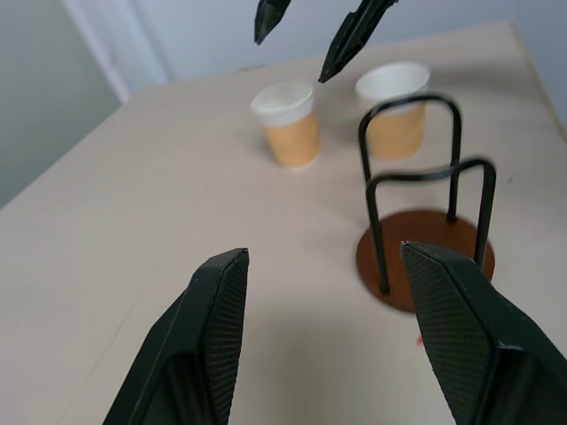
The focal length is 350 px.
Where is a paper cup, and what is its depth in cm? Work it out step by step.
Position in the image: (282, 106)
Opposite edges: (280, 83), (291, 167)
Span in pixels = sqrt((291 - 280)**2 + (167 - 83)**2) = 85 px
Actual span ~ 9.5 cm
Distance = focal length * actual span / span in pixels = 350 * 9.5 / 85 = 39.1 cm
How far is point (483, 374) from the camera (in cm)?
6.3
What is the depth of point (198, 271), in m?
0.082
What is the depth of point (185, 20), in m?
0.828
